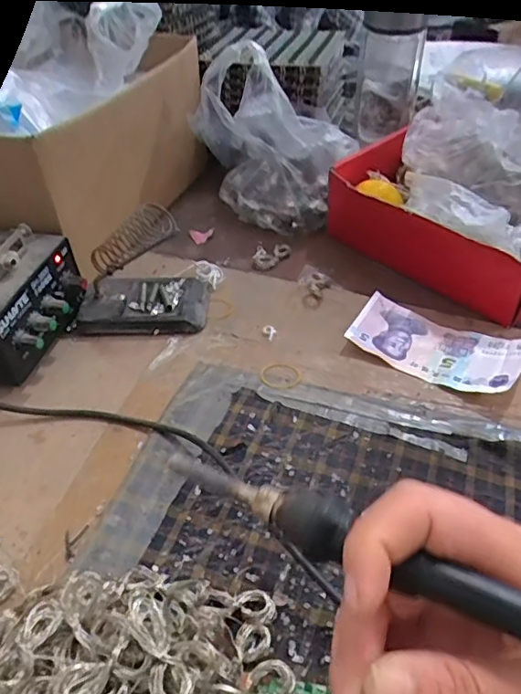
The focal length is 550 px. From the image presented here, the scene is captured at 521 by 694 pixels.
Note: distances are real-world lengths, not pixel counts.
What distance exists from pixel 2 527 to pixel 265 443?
0.578 ft

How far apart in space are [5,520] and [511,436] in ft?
1.117

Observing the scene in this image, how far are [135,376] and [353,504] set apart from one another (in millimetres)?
195

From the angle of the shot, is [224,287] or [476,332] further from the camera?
[224,287]

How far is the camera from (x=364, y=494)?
13.77 inches

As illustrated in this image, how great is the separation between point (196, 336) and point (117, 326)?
0.069 meters

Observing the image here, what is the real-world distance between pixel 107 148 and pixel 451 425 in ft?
1.222

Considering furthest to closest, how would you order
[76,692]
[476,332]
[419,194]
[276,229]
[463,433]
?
[276,229]
[419,194]
[476,332]
[463,433]
[76,692]

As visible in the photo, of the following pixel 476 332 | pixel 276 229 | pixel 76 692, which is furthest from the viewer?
pixel 276 229

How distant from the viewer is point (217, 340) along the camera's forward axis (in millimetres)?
462

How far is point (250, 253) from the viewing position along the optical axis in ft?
1.807

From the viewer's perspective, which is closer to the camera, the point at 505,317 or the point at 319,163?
the point at 505,317

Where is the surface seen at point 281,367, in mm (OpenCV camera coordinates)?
(16, 16, 439)

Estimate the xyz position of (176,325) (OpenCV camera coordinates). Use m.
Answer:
(-0.071, -0.018, 0.465)

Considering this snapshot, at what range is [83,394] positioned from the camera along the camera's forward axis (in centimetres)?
42.6

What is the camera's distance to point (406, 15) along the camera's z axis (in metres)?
0.538

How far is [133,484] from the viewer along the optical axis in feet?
1.186

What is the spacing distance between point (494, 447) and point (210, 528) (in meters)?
0.195

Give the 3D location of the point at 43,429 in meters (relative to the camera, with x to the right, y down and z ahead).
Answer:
(-0.158, 0.060, 0.401)

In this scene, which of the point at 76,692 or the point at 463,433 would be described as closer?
the point at 76,692

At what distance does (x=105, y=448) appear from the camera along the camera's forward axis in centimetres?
38.5

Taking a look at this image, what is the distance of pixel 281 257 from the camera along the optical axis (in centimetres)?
54.5

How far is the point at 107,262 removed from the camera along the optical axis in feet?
1.520
